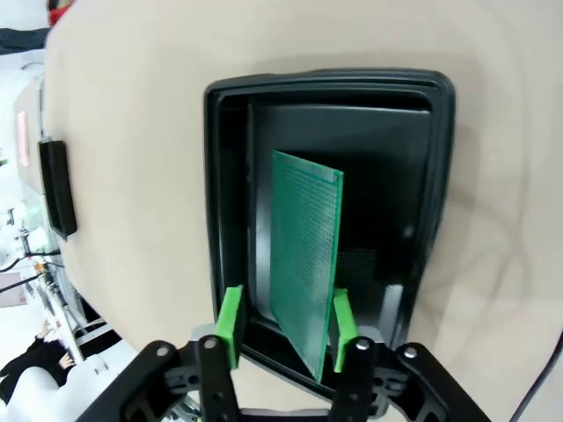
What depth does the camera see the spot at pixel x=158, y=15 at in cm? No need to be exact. 23 cm
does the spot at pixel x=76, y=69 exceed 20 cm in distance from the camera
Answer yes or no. yes
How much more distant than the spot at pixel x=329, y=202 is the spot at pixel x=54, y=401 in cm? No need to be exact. 35 cm
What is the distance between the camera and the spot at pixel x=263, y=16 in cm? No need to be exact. 17 cm
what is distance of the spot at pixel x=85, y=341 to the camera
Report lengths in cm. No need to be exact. 168 cm
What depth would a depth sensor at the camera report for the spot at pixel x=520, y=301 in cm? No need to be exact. 13 cm
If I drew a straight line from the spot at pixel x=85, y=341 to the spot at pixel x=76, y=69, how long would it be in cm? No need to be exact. 193 cm
